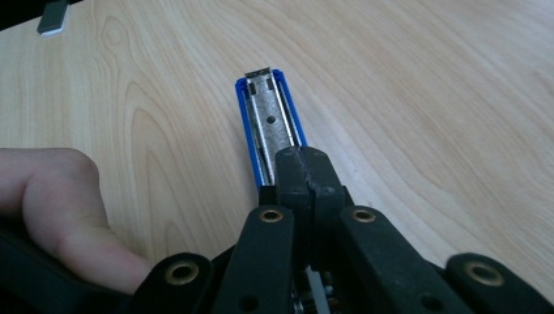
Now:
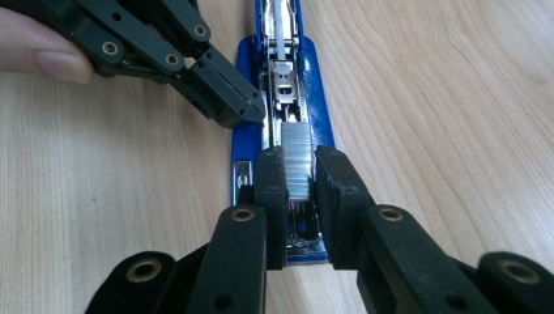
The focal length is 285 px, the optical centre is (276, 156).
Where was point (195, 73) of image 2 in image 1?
moved
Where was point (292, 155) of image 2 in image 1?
moved
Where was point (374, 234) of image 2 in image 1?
on the gripper
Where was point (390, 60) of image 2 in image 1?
[476, 234]
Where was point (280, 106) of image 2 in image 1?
moved
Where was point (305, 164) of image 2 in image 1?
moved
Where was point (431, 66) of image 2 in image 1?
[545, 227]
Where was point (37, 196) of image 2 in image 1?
out of view
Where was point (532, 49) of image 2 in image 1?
out of view
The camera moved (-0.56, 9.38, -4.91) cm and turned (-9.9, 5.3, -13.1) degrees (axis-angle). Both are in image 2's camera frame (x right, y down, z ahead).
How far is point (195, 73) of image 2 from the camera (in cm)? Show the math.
Same point in image 1: it moved, so can't triangulate
Depth by eye ≈ 11.9 cm
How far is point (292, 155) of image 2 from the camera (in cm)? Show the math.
Same point in image 1: it moved, so can't triangulate
Depth by eye ≈ 9.7 cm
